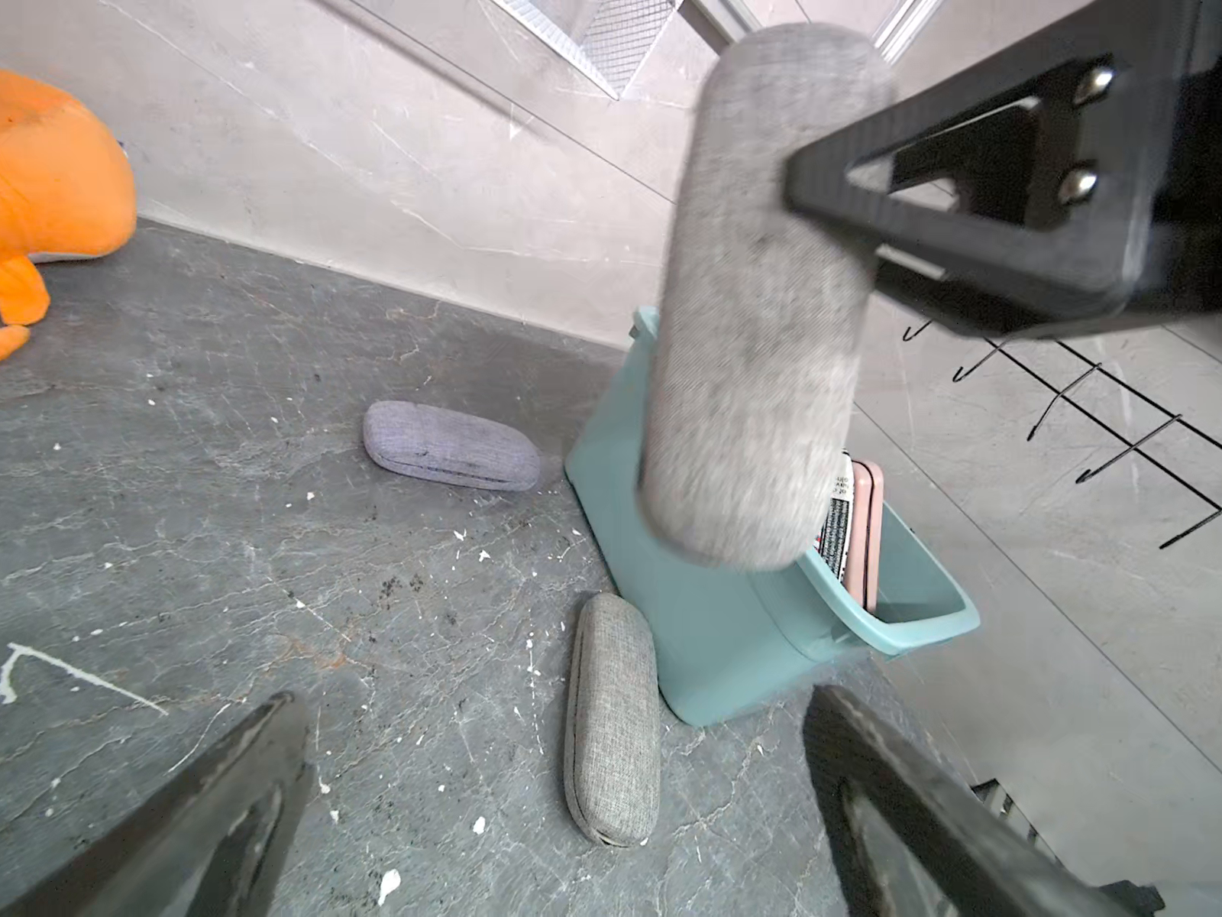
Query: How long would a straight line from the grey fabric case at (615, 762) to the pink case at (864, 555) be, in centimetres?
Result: It comes to 25.7cm.
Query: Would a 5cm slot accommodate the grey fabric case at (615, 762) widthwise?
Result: no
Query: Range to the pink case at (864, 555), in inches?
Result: About 16.3in.
